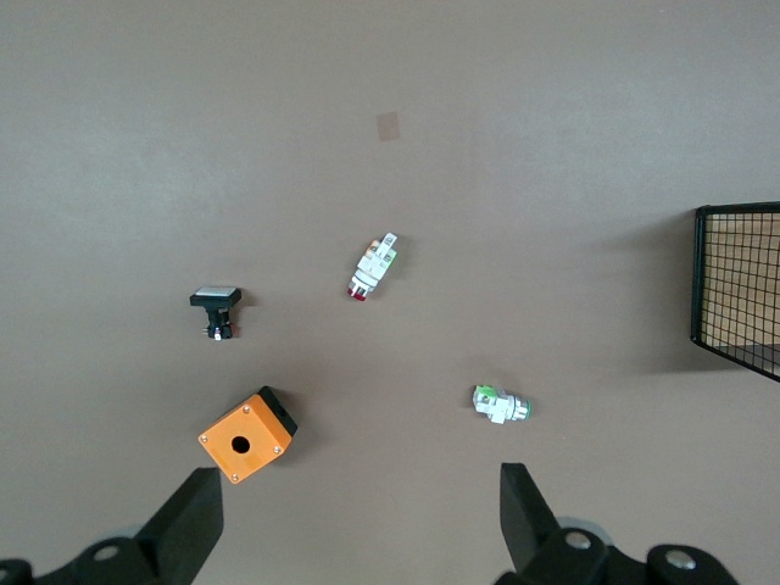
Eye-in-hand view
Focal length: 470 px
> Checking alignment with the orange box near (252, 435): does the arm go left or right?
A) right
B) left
B
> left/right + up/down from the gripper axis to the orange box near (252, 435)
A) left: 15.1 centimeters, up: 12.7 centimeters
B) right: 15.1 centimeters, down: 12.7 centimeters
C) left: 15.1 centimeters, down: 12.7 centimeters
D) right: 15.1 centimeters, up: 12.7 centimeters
C
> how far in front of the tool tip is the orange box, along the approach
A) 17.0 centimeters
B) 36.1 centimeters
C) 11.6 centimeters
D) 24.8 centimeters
B
